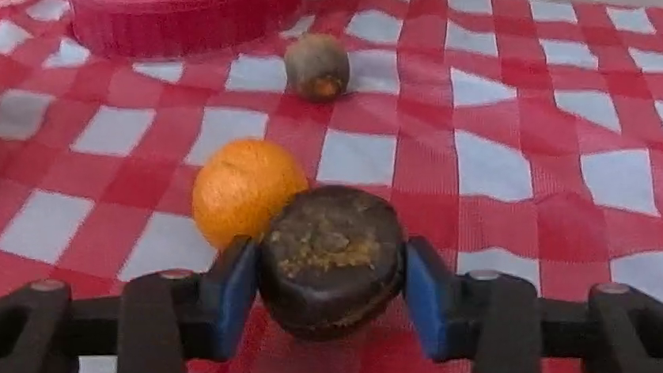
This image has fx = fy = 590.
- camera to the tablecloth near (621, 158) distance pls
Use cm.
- 22.4 centimeters
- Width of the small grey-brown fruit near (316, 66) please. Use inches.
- 1.2 inches
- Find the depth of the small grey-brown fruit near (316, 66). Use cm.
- 26.3 centimeters
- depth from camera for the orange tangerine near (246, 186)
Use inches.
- 7.0 inches
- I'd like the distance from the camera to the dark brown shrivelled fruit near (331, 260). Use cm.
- 12.5 centimeters
